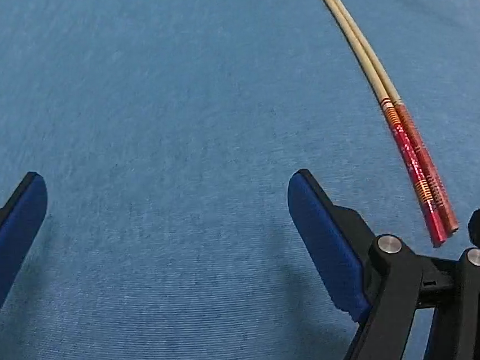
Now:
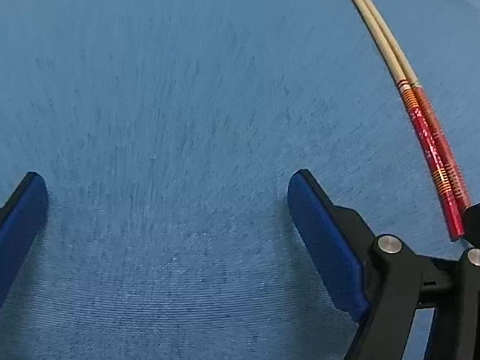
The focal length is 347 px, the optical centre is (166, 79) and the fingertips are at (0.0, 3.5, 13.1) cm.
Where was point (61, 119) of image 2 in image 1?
[63, 137]
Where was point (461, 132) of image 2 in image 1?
[443, 145]
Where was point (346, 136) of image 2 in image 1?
[329, 152]
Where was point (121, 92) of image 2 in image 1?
[119, 114]
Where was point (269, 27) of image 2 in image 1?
[258, 52]
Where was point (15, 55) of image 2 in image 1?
[20, 78]
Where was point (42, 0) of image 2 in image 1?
[44, 27]
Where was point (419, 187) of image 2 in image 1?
[401, 197]
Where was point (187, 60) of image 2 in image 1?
[181, 83]
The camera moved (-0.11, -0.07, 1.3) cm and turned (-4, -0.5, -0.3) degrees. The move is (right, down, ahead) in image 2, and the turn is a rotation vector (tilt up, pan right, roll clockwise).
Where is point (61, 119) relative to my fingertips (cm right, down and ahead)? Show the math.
Same point in image 1: (63, 137)
Lens distortion: small
Without the rotation = (63, 137) rotated by (4, 0.5, 0.3) degrees = (67, 112)
Parallax in y = 112 - 119 = -7 px, too small to triangulate
Depth by eye ~ 13.9 cm
Right of the camera ~ -4.4 cm
Down from the camera ~ 1.7 cm
Offset = (right, down, depth) - fingertips = (-4.4, 1.7, 13.9) - (0.0, 3.5, 13.1) = (-4.4, -1.8, 0.8) cm
Would closing now pinch that exact spot? maybe
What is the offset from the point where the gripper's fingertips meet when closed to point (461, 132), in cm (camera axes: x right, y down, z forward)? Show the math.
Same point in image 1: (443, 145)
Lens distortion: too large to triangulate
Depth by eye ~ 13.7 cm
Right of the camera ~ 16.2 cm
Down from the camera ~ 2.9 cm
Offset = (right, down, depth) - fingertips = (16.2, 2.9, 13.7) - (0.0, 3.5, 13.1) = (16.2, -0.6, 0.6) cm
Would closing now pinch that exact spot? no
